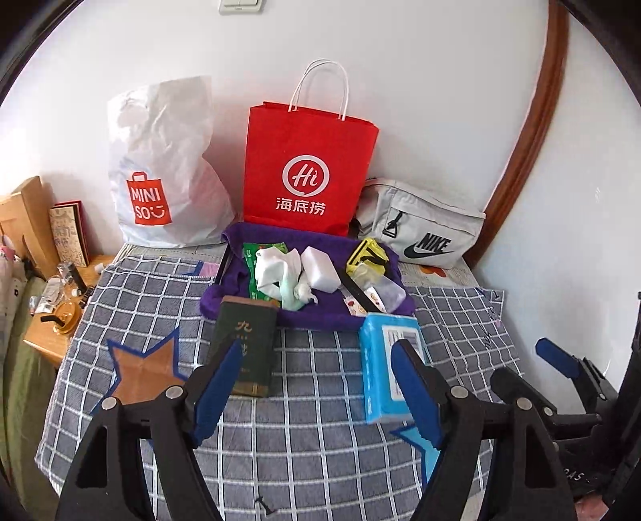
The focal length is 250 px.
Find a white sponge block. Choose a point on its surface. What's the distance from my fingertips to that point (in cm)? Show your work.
Where the fingertips would meet: at (316, 343), depth ≈ 13.1 cm
White sponge block: at (319, 268), depth ≈ 42.5 cm
Ahead = object depth - fingertip depth = 42.5 - 13.1 = 29.4 cm
Right of the fingertips ≈ 0.5 cm
Down from the fingertips ≈ -5.2 cm
Distance = sqrt(ahead^2 + right^2 + down^2) = sqrt(29.4^2 + 0.5^2 + (-5.2)^2) = 29.9 cm
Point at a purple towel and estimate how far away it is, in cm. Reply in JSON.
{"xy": [328, 315], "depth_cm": 37.0}
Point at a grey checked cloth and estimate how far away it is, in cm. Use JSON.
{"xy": [301, 449], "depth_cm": 25.6}
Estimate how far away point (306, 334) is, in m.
0.380
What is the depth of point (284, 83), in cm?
37.9
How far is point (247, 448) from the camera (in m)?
0.240
